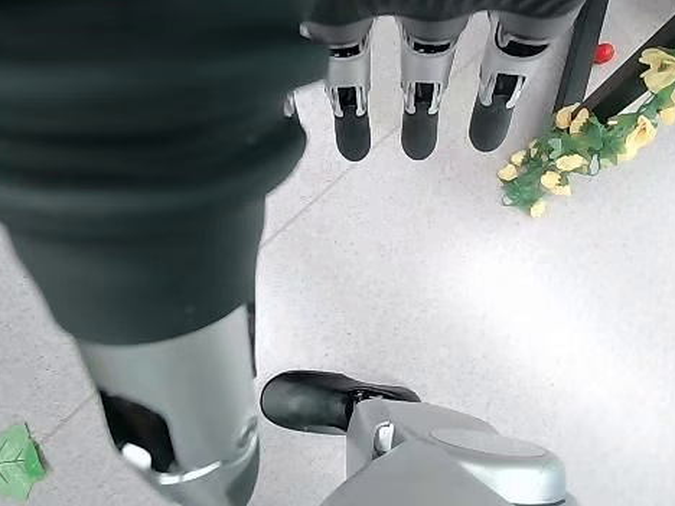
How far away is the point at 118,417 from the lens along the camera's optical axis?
0.074m

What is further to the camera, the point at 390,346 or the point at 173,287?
the point at 390,346

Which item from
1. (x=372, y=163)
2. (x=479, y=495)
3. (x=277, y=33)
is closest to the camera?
(x=277, y=33)

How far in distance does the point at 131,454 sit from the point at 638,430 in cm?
63.4

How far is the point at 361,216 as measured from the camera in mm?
583

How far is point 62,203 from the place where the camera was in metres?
0.052

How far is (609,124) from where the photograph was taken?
494 mm

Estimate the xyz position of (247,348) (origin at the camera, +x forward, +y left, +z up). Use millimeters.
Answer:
(78, 15, -16)

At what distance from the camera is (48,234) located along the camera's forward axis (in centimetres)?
5.4

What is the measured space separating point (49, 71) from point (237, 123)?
1.8 centimetres

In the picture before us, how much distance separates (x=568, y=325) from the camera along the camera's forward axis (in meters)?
0.559

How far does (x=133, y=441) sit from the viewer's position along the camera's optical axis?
0.253ft

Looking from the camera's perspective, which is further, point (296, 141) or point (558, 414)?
point (558, 414)

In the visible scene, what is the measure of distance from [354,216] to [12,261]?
401mm

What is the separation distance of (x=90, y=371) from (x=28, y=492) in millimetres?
563

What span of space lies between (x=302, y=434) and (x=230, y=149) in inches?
20.03

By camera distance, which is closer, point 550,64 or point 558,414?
point 558,414

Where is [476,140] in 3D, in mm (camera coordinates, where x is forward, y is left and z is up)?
(186, -57, 46)

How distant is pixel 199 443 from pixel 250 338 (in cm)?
2.1

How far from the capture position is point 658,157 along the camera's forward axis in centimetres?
62.3

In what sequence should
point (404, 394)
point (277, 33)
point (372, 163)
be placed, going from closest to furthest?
point (277, 33) → point (404, 394) → point (372, 163)

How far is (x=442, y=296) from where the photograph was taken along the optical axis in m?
0.560

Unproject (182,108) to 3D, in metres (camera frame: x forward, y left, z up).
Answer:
(0.050, 0.017, 0.015)
